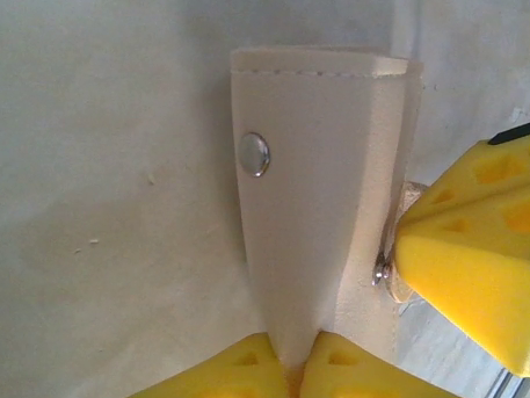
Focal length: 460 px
- lateral and vertical end effector move to the round metal stud at (254, 157): Left by 0.007m / up by 0.042m.
- the round metal stud at (254, 157) offset from the gripper tips along pointing direction: 0.009m.
